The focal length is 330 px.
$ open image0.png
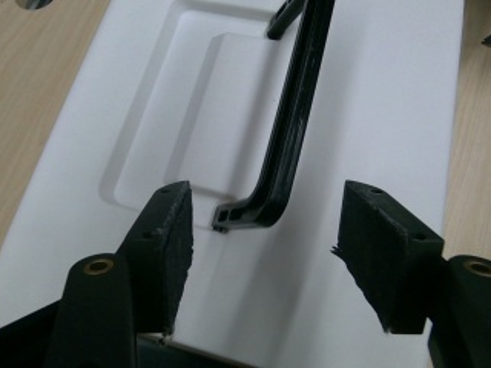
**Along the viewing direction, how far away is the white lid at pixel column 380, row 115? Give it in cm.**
14.7

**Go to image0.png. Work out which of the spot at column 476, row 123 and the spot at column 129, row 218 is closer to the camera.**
spot at column 129, row 218

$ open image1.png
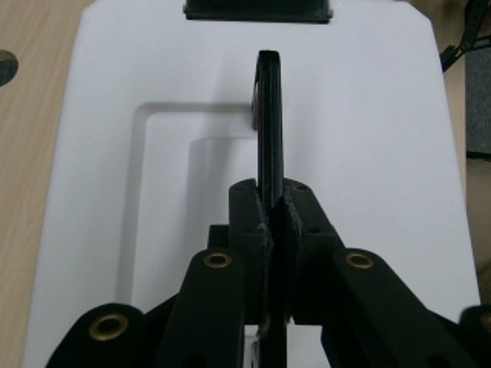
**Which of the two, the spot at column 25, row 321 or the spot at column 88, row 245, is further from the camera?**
spot at column 25, row 321

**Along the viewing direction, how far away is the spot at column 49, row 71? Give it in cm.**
36.6

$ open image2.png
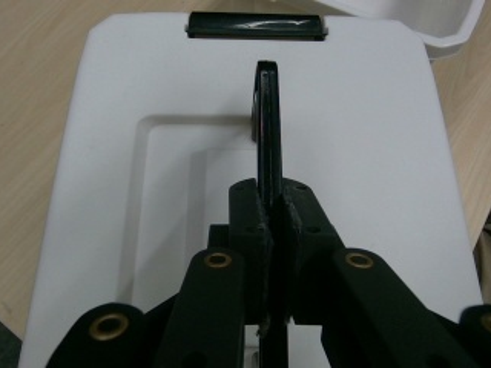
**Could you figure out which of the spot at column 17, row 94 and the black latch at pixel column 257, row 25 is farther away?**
spot at column 17, row 94

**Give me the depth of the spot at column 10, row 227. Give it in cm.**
29.1

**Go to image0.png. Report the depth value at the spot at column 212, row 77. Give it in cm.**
16.0

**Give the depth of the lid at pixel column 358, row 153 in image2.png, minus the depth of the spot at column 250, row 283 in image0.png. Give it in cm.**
2.5

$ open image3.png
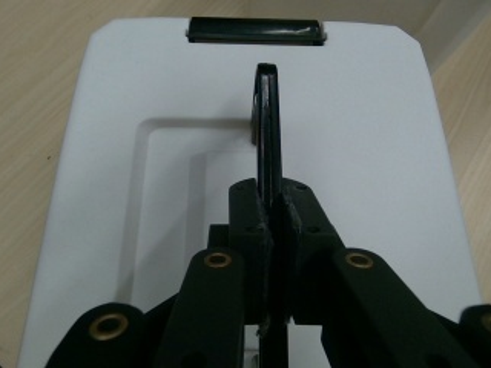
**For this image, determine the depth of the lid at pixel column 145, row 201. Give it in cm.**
14.9

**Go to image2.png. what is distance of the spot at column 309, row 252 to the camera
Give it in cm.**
7.7

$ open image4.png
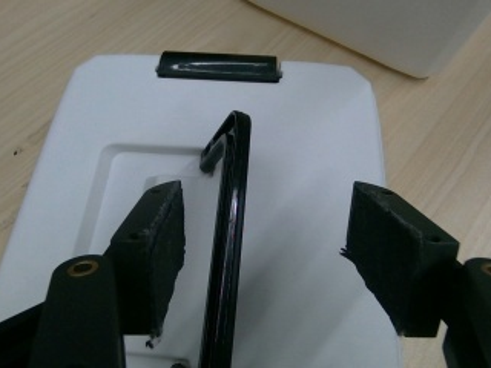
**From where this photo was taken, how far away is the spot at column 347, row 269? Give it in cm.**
14.9

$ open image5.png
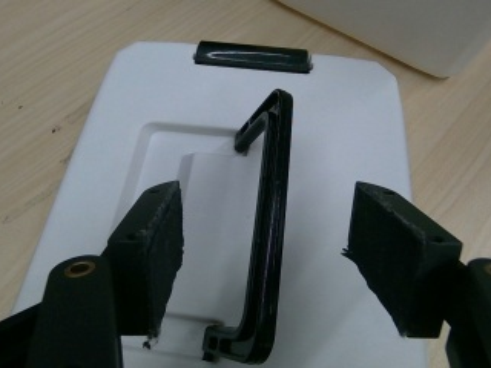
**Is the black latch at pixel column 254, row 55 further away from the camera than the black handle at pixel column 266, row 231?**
yes

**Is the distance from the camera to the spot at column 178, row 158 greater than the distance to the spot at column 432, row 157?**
no

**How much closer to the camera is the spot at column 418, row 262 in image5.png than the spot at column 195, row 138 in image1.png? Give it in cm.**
8.2

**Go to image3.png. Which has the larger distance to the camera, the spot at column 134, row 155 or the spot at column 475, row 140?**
spot at column 475, row 140

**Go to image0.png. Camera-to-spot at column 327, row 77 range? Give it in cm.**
15.4

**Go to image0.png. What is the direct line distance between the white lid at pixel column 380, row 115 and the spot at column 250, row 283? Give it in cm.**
9.0

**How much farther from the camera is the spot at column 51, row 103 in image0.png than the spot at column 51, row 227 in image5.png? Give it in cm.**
16.6

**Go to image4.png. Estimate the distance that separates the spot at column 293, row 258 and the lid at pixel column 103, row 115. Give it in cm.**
12.5

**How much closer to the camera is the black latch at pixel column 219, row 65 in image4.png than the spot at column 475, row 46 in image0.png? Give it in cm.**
13.2

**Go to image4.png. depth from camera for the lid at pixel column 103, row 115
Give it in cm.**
17.8

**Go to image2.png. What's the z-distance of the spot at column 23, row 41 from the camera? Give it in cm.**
36.9

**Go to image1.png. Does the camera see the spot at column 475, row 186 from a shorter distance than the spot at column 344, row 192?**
no

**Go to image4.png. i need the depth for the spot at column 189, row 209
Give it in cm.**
16.0

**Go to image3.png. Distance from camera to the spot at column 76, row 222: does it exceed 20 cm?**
no

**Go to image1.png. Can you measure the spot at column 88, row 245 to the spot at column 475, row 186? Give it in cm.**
46.6

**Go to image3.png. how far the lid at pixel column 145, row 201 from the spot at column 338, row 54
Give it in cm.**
12.4

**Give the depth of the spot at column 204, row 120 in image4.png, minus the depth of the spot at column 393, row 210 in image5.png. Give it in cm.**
9.3

